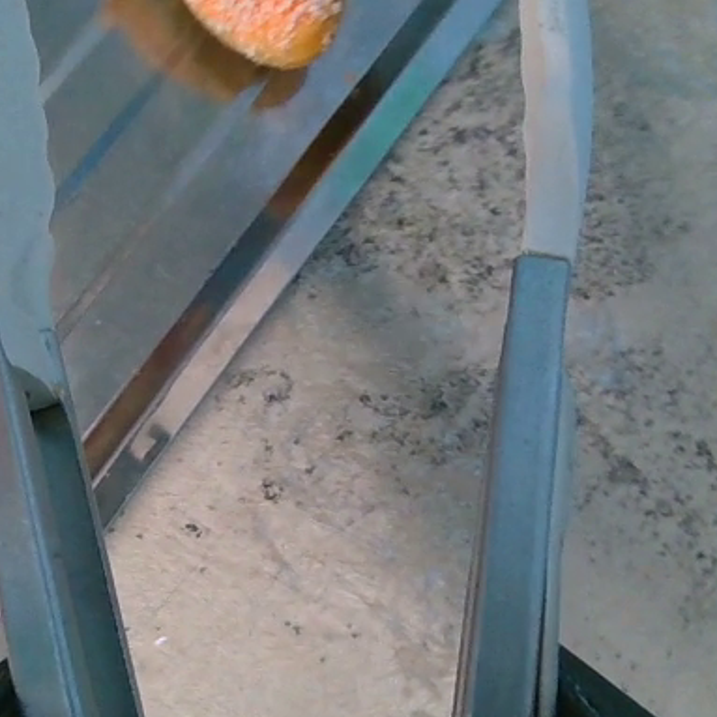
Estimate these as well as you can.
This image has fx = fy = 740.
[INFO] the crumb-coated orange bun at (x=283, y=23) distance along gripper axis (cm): 15.1
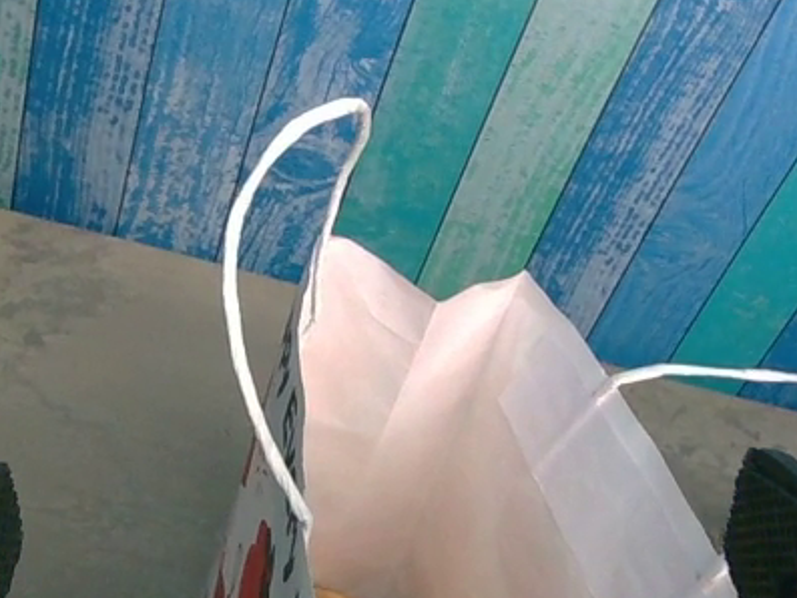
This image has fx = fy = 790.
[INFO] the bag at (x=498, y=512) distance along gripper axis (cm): 16.8
